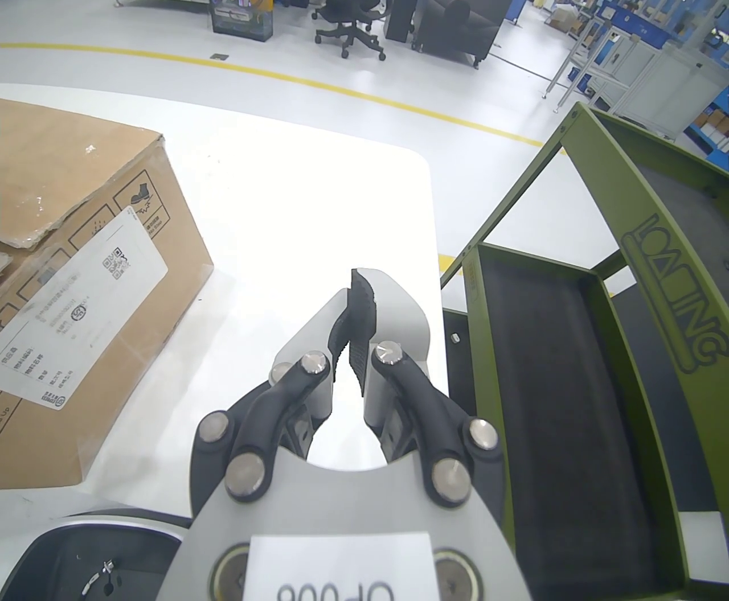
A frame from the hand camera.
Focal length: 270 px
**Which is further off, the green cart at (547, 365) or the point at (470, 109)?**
the point at (470, 109)

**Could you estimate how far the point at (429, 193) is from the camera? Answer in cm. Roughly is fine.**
46 centimeters

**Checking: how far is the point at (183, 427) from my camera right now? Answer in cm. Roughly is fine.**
24 centimeters

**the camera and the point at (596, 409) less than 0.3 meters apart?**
nope

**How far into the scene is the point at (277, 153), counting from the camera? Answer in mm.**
459 millimeters

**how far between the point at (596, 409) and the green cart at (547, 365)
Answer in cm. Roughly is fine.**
12 centimeters

